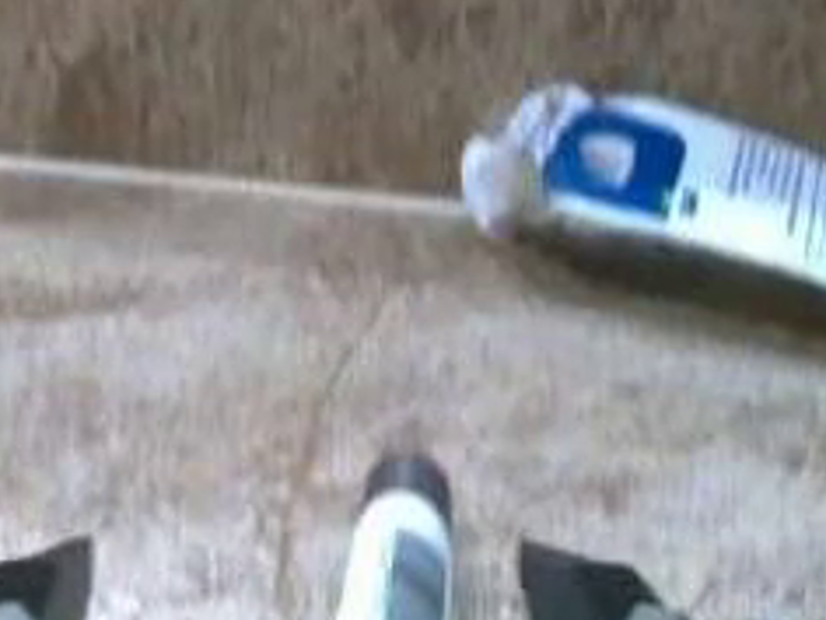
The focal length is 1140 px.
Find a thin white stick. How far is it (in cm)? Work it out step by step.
Location: (390, 590)
Opposite edges: (344, 583), (453, 583)
Apparent size = 453 − 344 = 109 px
Physical size ≈ 2.2 cm
Depth = focal length × physical size / apparent size = 1140 × 2.2 / 109 = 23.0 cm
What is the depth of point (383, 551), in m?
0.235
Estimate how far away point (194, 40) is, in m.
0.424
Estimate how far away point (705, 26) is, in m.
0.365
